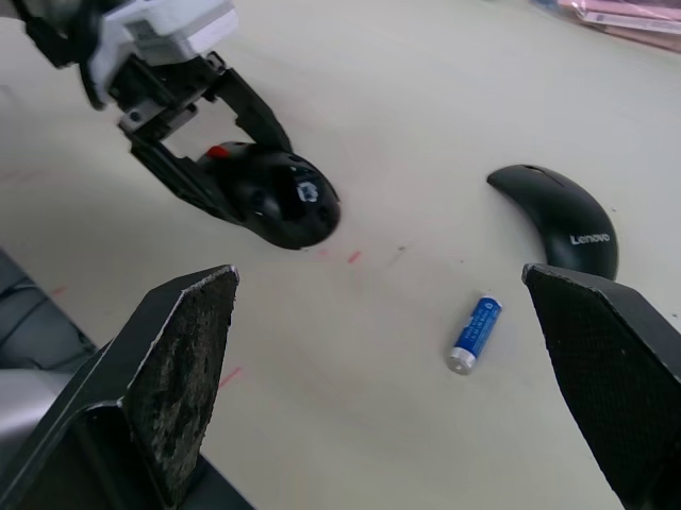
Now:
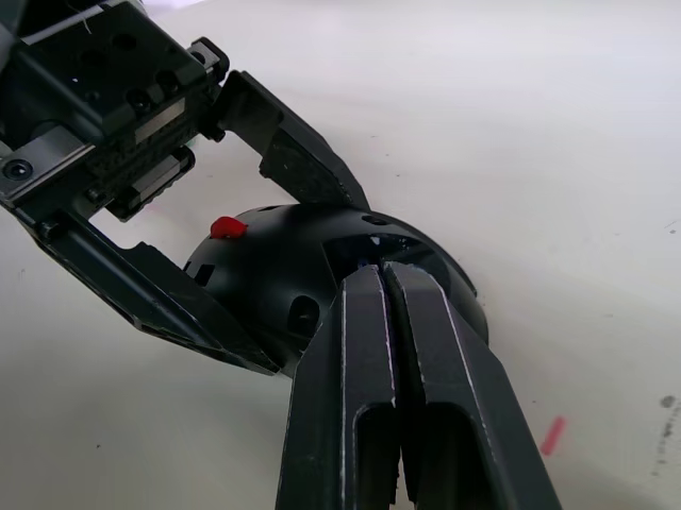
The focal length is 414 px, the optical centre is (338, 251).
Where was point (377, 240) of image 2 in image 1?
[294, 169]
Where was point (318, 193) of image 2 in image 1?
[266, 139]
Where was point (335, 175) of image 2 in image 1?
[274, 131]
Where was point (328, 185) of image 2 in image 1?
[270, 135]
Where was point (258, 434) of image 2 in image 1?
[230, 249]
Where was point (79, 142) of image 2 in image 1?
[157, 106]
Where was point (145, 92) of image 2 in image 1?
[192, 86]
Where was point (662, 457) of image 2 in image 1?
[391, 265]
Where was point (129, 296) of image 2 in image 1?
[178, 181]
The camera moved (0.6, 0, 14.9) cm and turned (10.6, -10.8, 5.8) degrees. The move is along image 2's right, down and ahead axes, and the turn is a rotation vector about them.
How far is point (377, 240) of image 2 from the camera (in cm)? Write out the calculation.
In image 1: (294, 169)
Lens distortion: small
With the camera's turn undone = (294, 169) rotated by (-10.6, 10.8, -5.8) degrees = (368, 248)
Shift in x = 368 - 377 = -9 px, too small to triangulate
Depth ~ 12.2 cm
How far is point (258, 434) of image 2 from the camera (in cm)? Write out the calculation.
In image 1: (230, 249)
Lens distortion: small
With the camera's turn undone = (230, 249) rotated by (-10.6, 10.8, -5.8) degrees = (313, 332)
Shift in y = 332 - 434 = -102 px
Pixels from centre = 332 - 251 = 81 px
Depth = (focal length * move down - pixels from centre * move ahead) / shift = (414 * 0 - 81 * 14.9) / (-102) = (0 - 1206.9) / (-102) = -1206.9 / (-102) = 11.8 cm
